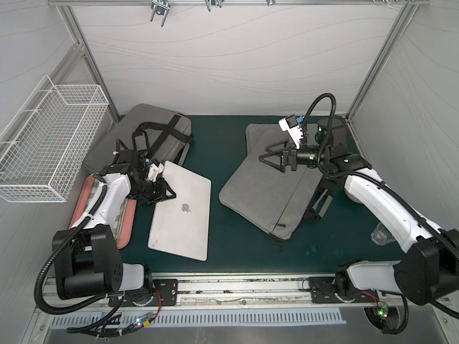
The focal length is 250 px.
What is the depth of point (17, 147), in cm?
62.9
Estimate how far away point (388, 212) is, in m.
0.48
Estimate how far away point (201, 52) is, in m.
0.99
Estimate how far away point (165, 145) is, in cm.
106.6
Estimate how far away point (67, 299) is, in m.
0.42
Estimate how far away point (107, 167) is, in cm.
62.8
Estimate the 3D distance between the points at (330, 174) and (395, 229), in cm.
17.0
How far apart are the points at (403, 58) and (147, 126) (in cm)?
106.6
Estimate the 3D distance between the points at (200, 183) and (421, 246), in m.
0.71
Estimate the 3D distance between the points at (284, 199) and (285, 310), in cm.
33.8
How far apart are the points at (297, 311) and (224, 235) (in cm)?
31.5
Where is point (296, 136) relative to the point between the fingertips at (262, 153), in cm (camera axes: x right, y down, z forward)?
8.6, -5.1, -5.8
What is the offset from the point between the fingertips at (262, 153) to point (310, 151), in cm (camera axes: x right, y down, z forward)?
12.0, -0.9, -6.8
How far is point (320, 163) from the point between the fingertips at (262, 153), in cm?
17.4
